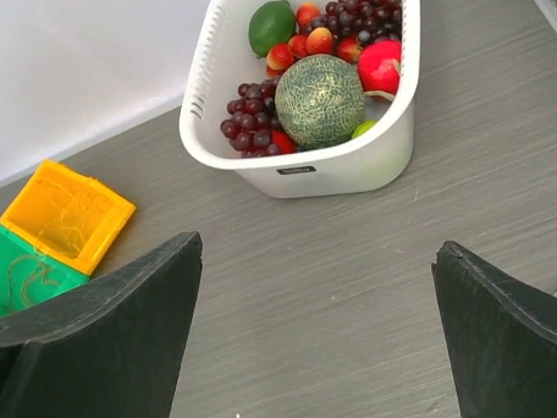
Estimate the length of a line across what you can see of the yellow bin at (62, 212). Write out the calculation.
Real span ≈ 12.2 cm
Edge pixels: (41, 252), (92, 179)
Span in the image = √((92 - 41)² + (252 - 179)²) = 89 px
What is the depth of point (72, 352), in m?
0.076
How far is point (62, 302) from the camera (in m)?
0.092
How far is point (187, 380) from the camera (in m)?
0.589
